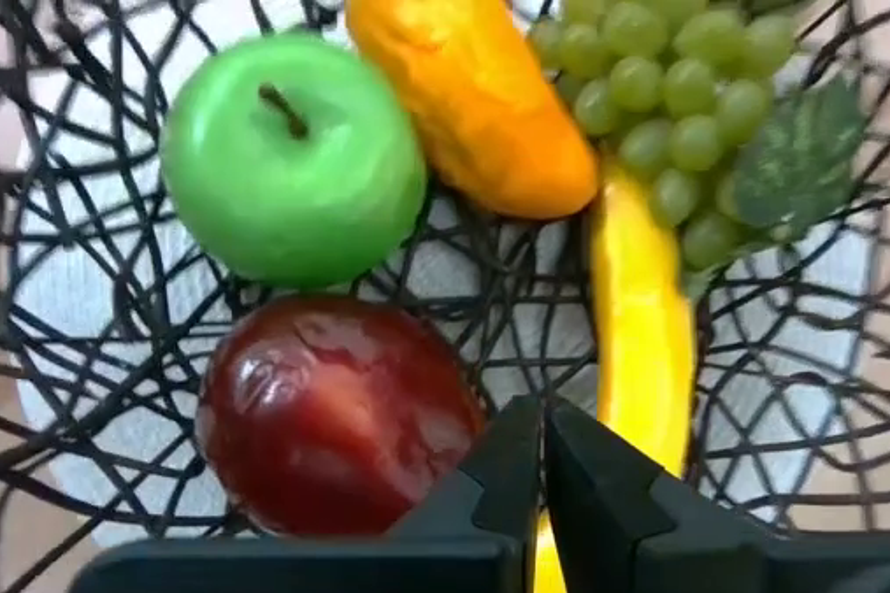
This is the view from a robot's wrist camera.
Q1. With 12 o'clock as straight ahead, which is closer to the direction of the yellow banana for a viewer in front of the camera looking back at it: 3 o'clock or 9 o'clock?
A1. 9 o'clock

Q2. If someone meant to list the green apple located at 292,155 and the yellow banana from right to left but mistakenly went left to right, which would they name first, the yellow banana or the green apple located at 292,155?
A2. the green apple

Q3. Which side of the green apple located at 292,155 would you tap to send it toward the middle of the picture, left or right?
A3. left

